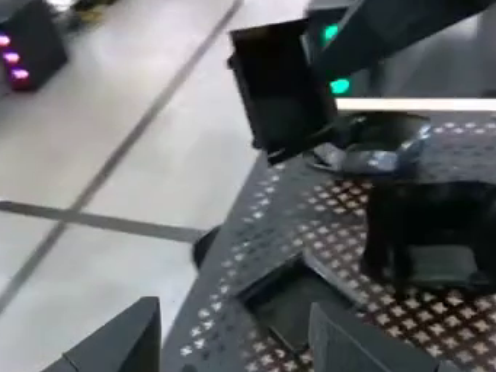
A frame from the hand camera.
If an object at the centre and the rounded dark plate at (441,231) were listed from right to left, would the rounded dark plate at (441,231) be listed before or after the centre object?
before
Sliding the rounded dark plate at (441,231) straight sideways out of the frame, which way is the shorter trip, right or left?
right
